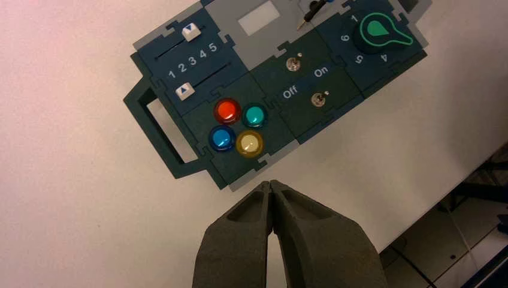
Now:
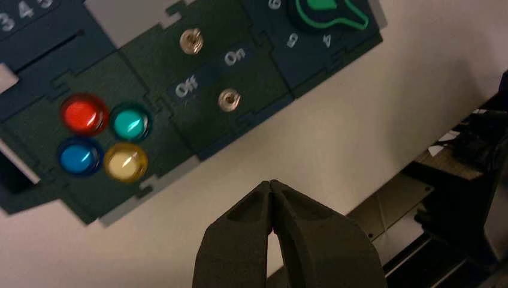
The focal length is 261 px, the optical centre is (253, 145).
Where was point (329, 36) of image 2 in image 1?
[385, 55]
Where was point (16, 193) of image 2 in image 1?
[182, 163]
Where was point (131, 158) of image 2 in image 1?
[253, 139]
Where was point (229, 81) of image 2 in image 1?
[318, 87]
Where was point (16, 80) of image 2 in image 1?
[193, 91]
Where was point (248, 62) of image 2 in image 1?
[330, 74]
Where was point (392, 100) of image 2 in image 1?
[446, 110]
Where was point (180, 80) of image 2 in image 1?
[286, 88]
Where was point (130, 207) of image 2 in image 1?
[250, 177]
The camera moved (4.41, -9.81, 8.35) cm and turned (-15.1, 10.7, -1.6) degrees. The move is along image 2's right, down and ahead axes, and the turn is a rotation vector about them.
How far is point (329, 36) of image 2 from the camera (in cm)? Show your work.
In image 1: (385, 55)
Lens distortion: small
Corrected for the turn = (385, 55) rotated by (15.1, -10.7, 1.6) degrees = (345, -17)
Disparity in y = -17 − 36 = -53 px
Pixels from centre = -17 − 145 = -162 px
Depth = (focal length × move down − pixels from centre × move ahead) ÷ disparity = (261 × (-9.81) − (-162) × 8.35) ÷ (-53) = (-2560.41 − (-1352.7)) ÷ (-53) = -1207.71 ÷ (-53) = 22.8 cm
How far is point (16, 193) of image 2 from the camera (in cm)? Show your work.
In image 1: (182, 163)
Lens distortion: small
Corrected for the turn = (182, 163) rotated by (15.1, -10.7, 1.6) degrees = (124, 89)
Disparity in x = 124 − 16 = 108 px
Pixels from centre = 124 − 253 = -129 px
Depth = (focal length × move right − pixels from centre × move ahead) ÷ disparity = (261 × 4.41 − (-129) × 8.35) ÷ 108 = (1151.01 − (-1077.15)) ÷ 108 = 2228.16 ÷ 108 = 20.6 cm
